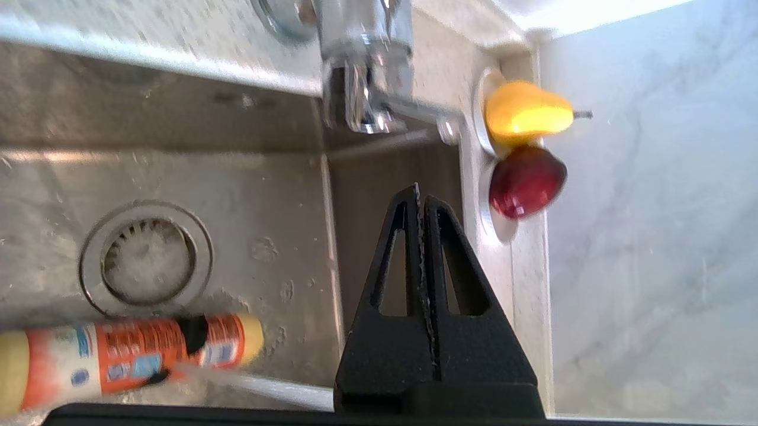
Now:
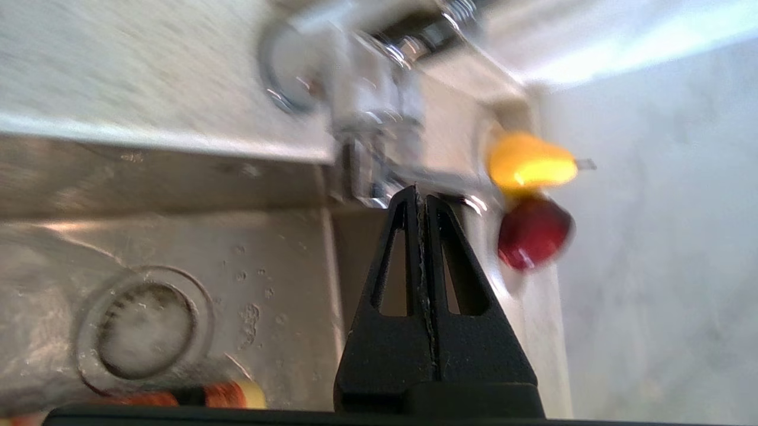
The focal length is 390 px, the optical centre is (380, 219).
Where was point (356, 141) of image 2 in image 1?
[347, 64]
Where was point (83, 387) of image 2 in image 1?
[92, 310]
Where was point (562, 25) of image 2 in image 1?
out of view
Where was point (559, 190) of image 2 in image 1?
[553, 137]
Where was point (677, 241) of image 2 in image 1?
[668, 193]
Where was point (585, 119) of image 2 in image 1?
[587, 68]
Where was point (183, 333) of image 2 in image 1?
[183, 268]
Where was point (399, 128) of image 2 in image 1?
[389, 52]
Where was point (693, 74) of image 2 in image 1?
[702, 20]
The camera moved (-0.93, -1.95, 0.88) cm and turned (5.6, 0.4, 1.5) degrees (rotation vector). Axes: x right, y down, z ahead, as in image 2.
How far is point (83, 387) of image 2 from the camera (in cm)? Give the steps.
In image 1: (92, 310)
Lens distortion: small
Corrected for the turn = (92, 310) rotated by (-5.6, -0.4, -1.5) degrees = (82, 360)
Shift in y = 360 - 387 = -27 px
Pixels from centre = 360 - 219 = 141 px
Depth = (focal length * move down - pixels from centre * move ahead) / shift = (390 * (-1.95) - 141 * 0.88) / (-27) = (-760.5 - 124.08) / (-27) = -884.58 / (-27) = 32.8 cm
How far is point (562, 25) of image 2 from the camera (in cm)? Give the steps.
In image 1: out of view, so can't triangulate
Estimated depth ≈ 32.7 cm
